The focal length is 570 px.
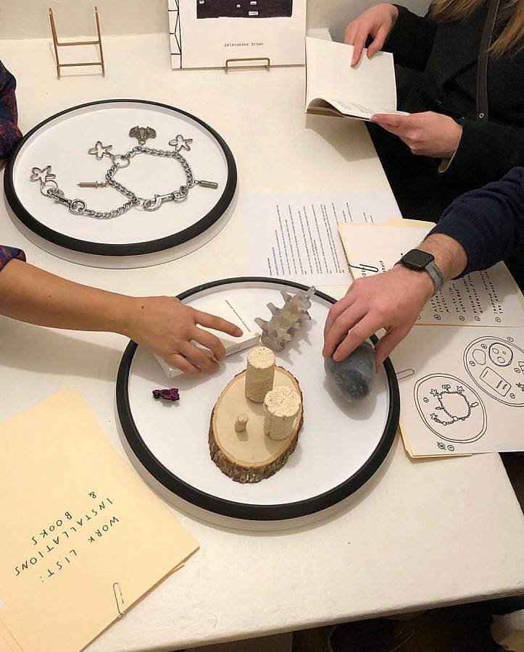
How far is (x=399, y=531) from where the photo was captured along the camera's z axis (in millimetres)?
654

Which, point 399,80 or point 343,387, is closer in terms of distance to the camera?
point 343,387

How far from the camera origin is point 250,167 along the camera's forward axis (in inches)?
40.7

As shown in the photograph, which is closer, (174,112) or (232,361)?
(232,361)

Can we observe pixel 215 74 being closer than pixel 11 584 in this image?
No

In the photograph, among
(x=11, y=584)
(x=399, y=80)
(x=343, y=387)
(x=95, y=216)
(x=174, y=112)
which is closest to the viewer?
(x=11, y=584)

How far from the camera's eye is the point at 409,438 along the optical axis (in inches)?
28.3

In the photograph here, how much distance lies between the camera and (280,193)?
1002 millimetres

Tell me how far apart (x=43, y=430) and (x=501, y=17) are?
1.08 m

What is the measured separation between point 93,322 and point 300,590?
41cm

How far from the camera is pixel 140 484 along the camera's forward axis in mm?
660

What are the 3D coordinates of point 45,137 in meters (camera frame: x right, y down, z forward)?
(-0.38, -0.33, 1.00)

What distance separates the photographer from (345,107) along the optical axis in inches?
40.2

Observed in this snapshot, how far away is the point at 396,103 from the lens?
121 cm

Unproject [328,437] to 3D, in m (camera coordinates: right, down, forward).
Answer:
(0.08, 0.14, 0.70)

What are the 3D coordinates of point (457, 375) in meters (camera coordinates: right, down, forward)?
(0.27, 0.07, 0.78)

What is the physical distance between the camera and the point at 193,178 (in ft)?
3.17

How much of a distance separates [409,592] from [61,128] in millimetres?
922

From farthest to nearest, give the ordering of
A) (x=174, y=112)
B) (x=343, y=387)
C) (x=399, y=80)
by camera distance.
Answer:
(x=399, y=80)
(x=174, y=112)
(x=343, y=387)

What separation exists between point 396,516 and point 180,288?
437 mm

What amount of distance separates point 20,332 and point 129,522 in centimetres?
32

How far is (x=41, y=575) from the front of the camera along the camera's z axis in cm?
59

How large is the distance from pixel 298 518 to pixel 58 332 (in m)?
0.41
